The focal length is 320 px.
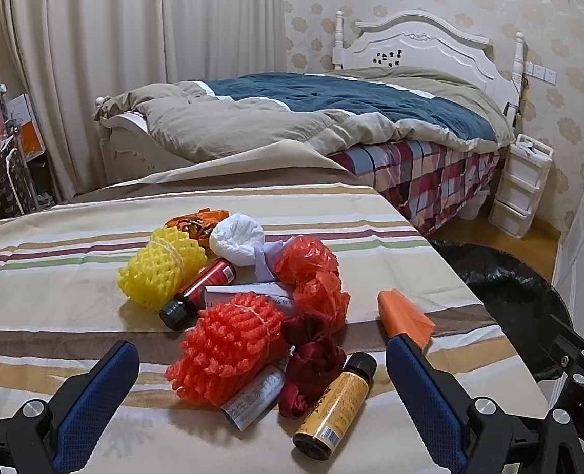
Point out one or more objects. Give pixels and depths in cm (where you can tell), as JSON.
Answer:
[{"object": "red bottle", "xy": [201, 292], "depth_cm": 22.2}, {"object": "white wad", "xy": [237, 234], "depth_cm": 26.5}, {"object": "yellow-labelled bottle", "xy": [334, 405], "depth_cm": 15.1}, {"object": "red foam net", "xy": [229, 348]}, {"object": "striped table", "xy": [1, 320], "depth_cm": 19.1}, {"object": "orange folded card", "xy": [403, 317], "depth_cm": 21.1}]

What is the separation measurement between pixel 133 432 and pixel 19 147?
156.8cm

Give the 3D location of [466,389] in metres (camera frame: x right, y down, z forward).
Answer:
(0.125, 0.102, 0.176)

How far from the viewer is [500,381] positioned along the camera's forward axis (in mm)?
178

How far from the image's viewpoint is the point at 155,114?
0.750 meters

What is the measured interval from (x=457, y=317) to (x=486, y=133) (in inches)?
52.06

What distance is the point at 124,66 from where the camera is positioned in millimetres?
1517

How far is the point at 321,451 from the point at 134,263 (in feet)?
0.568

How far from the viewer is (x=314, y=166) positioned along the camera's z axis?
0.448 metres

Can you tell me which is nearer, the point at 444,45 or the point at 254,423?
the point at 254,423

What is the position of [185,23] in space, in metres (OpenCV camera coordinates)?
(-0.648, -1.420, 1.638)

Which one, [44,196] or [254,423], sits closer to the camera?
[254,423]

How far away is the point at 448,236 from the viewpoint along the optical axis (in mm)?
1535

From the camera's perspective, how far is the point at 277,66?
2345 millimetres

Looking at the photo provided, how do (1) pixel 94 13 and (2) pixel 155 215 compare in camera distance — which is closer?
(2) pixel 155 215

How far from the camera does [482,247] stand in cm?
46.1

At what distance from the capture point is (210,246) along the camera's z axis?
25.8 centimetres

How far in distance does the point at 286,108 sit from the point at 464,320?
24.87 inches
